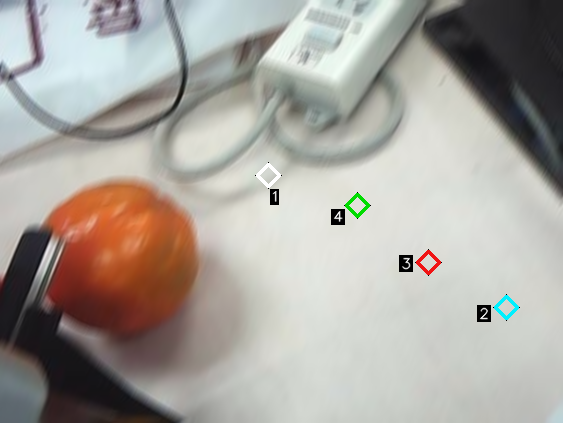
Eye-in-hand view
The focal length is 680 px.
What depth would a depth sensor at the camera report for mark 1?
16.7in, roughly.
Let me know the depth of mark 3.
Depth: 14.4in.
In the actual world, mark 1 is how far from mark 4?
roughly 2.4in
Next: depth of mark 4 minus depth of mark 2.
Around 2.2in, I think.
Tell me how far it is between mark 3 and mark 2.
Best guess: 1.9in.
